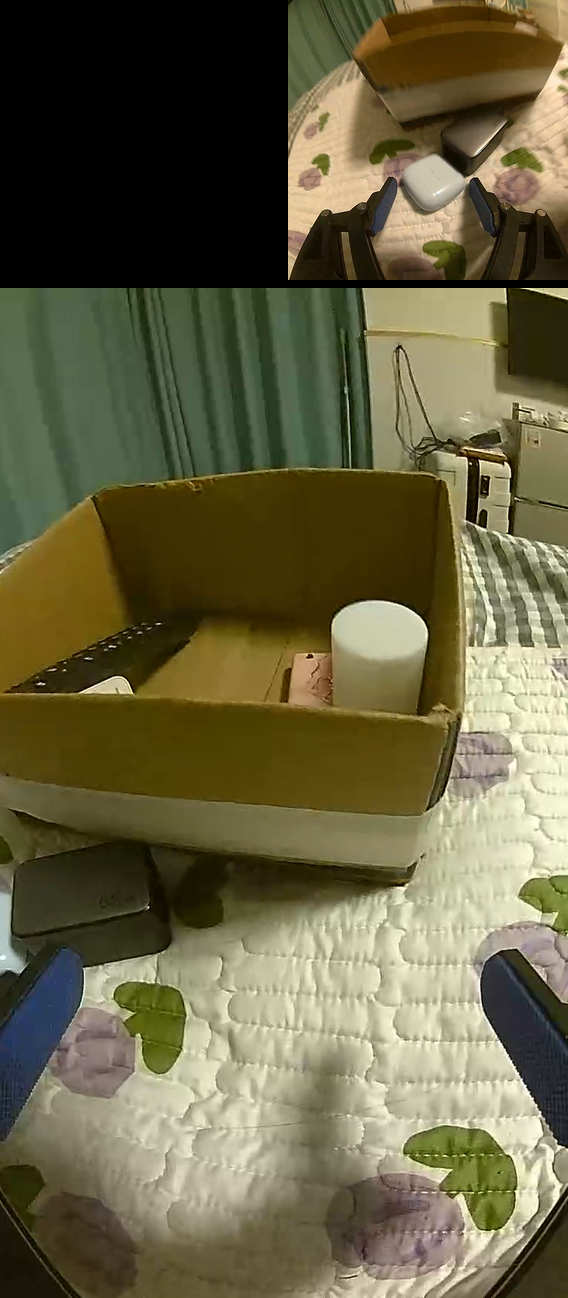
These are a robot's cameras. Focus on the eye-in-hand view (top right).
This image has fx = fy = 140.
Query: distance the floral quilt at [339, 192] and the pale blue rounded case at [433, 182]
Use inches. Leave out the unit.
Result: 4.2
Query: The floral quilt at [339, 192] is how far from the camera, in inches? Leave out the unit.
Result: 4.6
Query: From this photo, how wide is the pale blue rounded case at [433, 182], in inches? Leave out the unit.
Result: 1.7
Query: I want to know how far the pale blue rounded case at [433, 182] is from the camera. Use inches. Leave out the unit.
Result: 4.0
Query: How far does the camera sit from the grey lid at [473, 141], in inches? Leave out the unit.
Result: 4.3
